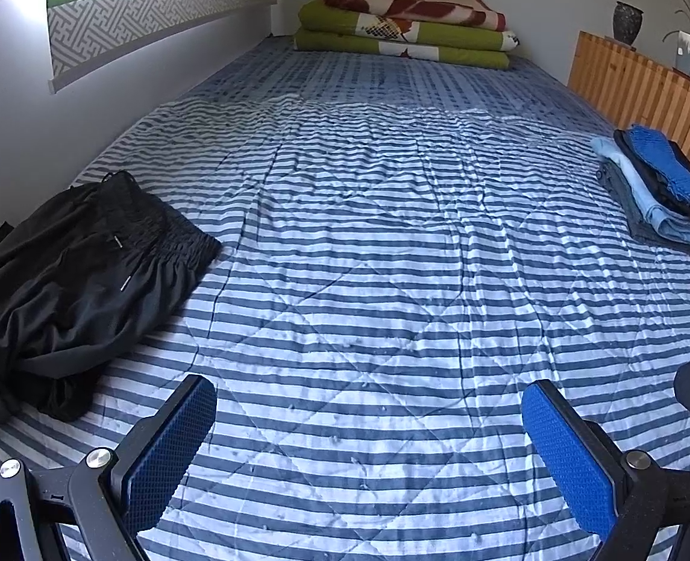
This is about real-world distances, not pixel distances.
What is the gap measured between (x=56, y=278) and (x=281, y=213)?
32.1cm

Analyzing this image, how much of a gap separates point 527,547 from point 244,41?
1.778m

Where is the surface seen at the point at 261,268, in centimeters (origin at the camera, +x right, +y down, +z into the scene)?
(-10.0, -1.4, 44.1)

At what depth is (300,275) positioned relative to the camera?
437 mm

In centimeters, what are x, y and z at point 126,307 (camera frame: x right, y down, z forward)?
(-23.4, 3.0, 34.9)

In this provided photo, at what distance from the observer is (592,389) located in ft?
1.038

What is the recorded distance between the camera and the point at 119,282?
394mm

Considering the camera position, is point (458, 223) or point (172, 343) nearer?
point (172, 343)

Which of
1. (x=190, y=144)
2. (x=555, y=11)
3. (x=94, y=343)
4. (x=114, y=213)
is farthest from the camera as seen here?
(x=555, y=11)

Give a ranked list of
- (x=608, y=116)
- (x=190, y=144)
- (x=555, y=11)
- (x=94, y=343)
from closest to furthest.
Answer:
(x=94, y=343)
(x=190, y=144)
(x=608, y=116)
(x=555, y=11)

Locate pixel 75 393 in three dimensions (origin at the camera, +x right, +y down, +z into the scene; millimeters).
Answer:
(-272, 114, 289)

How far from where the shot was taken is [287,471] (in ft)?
0.915

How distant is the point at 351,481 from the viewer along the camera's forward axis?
27.5 centimetres

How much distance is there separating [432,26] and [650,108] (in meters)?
0.879

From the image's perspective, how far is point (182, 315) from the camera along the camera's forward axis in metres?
0.390

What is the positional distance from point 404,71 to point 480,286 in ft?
3.279

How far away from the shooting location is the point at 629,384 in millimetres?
314

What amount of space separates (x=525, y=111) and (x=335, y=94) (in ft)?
1.804

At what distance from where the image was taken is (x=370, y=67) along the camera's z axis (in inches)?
45.27

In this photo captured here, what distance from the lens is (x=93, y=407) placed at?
30.5cm

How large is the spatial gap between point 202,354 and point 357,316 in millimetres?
167

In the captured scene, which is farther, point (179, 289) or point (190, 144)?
point (190, 144)
